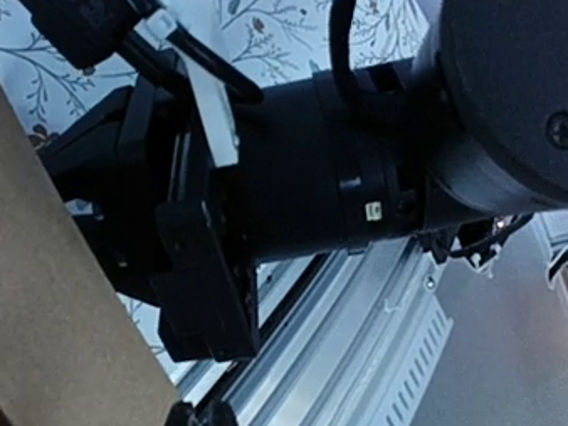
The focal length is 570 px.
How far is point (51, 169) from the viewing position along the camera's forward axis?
0.550 feet

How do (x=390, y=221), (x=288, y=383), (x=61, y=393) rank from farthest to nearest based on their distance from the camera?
(x=288, y=383), (x=390, y=221), (x=61, y=393)

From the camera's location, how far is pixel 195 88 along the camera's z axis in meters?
0.143

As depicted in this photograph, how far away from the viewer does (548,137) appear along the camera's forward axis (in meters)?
0.088

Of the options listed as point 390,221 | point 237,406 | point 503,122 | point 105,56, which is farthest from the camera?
point 237,406

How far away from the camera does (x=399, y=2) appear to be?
0.556 metres

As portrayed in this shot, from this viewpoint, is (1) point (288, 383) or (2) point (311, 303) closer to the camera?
(1) point (288, 383)

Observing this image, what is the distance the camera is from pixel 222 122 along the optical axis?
15.1cm

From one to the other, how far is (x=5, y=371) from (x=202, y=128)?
0.084 meters

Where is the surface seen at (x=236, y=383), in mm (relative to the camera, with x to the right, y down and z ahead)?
(-23, 89, 291)

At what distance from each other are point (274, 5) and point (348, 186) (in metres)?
0.271

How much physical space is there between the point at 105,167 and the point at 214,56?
0.045 meters

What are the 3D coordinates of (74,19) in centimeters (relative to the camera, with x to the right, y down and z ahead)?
(-5.2, -4.8, 12.9)

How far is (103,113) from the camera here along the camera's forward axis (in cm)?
17.8

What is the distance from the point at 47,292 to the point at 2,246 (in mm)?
15

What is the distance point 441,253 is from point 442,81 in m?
0.388

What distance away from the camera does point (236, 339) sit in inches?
6.39

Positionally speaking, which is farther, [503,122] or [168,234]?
[168,234]

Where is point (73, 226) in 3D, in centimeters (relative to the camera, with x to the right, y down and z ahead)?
(-5.4, 0.4, 14.0)

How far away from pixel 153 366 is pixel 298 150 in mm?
71

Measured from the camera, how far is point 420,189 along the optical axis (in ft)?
0.533

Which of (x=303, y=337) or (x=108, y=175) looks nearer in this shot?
(x=108, y=175)

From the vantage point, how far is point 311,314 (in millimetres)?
343
